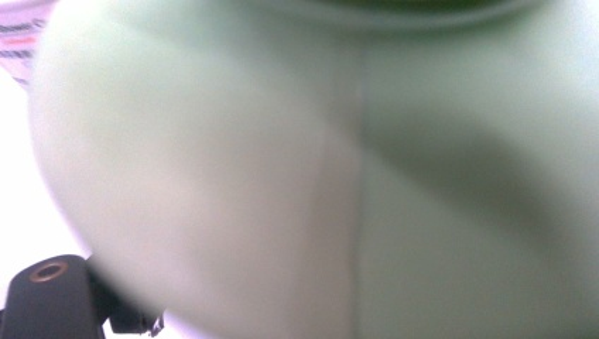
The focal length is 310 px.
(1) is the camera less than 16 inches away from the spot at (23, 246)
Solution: yes
